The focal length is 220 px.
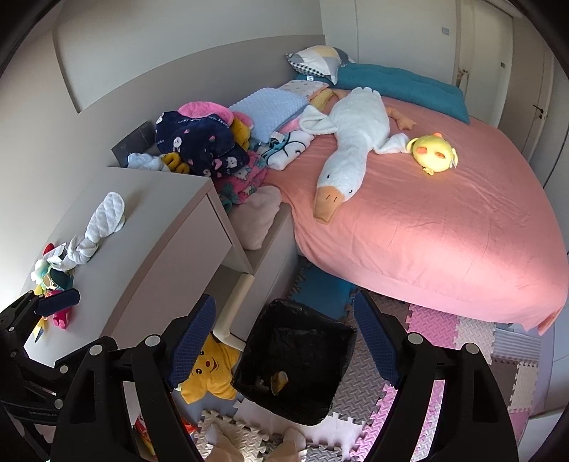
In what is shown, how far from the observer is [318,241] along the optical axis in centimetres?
78.3

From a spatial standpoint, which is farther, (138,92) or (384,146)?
(384,146)

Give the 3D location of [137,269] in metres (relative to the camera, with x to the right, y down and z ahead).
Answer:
(-0.199, 0.042, 0.247)

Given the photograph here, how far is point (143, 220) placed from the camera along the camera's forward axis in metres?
0.304

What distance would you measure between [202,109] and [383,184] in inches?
26.00

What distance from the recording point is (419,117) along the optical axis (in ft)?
3.317

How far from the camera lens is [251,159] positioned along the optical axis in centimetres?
66.5

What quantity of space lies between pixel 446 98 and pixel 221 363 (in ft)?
7.070

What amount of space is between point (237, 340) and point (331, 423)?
21.08 inches

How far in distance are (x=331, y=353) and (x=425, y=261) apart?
0.494 m

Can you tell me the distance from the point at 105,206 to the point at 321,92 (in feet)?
4.470

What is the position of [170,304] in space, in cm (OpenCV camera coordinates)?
(-19.2, 11.0, 32.3)

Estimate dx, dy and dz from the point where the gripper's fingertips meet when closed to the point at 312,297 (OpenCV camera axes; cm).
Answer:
(12.9, 23.2, 84.0)

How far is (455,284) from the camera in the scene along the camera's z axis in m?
0.616

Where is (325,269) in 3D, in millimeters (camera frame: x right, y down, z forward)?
(175, 130, 901)

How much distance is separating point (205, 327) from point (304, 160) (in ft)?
2.530

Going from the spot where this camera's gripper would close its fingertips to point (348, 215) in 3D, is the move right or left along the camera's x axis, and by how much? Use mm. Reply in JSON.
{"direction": "right", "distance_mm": 202}

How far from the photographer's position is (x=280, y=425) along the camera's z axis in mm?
637

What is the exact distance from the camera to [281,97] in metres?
0.858

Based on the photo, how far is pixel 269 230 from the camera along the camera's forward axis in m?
0.683

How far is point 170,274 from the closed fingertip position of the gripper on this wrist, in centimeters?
25.9

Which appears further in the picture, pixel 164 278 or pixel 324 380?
pixel 324 380

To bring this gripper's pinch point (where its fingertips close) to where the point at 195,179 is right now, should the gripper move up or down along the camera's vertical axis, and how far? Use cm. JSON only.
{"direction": "up", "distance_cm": 13.9}

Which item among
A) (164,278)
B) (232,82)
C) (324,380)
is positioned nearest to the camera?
(164,278)

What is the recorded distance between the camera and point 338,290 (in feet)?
3.191

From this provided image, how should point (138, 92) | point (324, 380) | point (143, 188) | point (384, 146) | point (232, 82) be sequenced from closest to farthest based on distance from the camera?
point (143, 188), point (138, 92), point (324, 380), point (384, 146), point (232, 82)

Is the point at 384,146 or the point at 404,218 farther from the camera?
the point at 384,146
